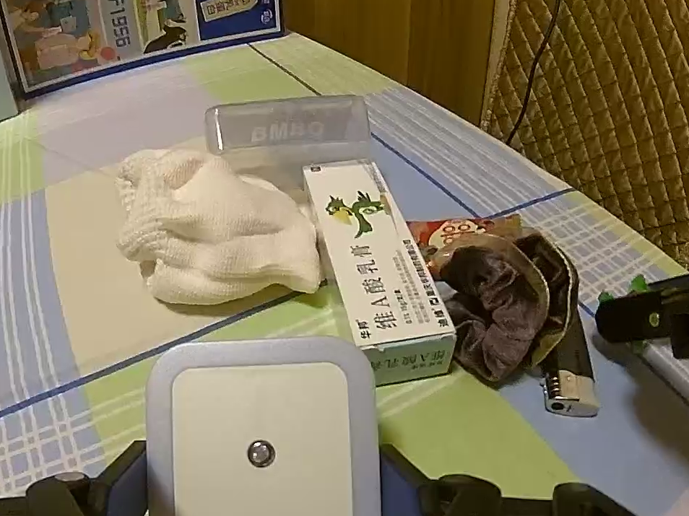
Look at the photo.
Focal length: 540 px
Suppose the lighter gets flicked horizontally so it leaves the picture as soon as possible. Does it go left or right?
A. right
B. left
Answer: A.
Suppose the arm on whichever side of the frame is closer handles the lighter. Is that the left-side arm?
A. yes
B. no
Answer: B.
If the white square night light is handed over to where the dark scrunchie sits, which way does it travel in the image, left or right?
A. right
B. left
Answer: A.
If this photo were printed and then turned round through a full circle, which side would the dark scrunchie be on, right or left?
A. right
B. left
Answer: A.
